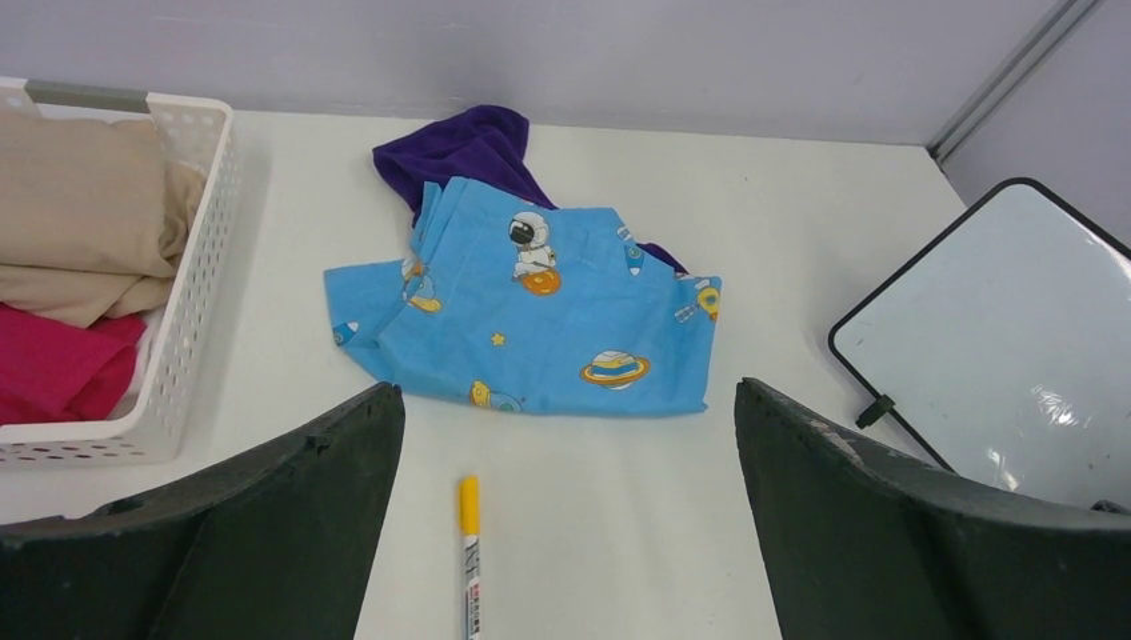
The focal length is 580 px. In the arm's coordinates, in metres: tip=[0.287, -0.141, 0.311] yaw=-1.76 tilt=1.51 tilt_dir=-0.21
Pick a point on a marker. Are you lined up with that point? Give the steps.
Marker: pixel (468, 560)
Going straight down, the gripper lands at: (478, 601)
Offset right in the image ~ -0.009 m
Offset up in the image ~ 0.026 m
Image right, in the arm's axes = (cos(yaw), sin(yaw)) = (cos(-1.76), sin(-1.76)) = (-0.188, -0.982)
Image up, in the arm's axes = (-sin(yaw), cos(yaw)) = (0.982, -0.188)
Move = offset right * image right + offset up * image up = -0.009 * (-0.188, -0.982) + 0.026 * (0.982, -0.188) = (0.027, 0.004) m
Target = tip + move = (0.287, -0.141) + (0.027, 0.004) = (0.314, -0.137) m
Distance to move = sqrt(0.027**2 + 0.004**2) = 0.027 m
Lined up (within 0.02 m)? 0.027 >= 0.02, so no
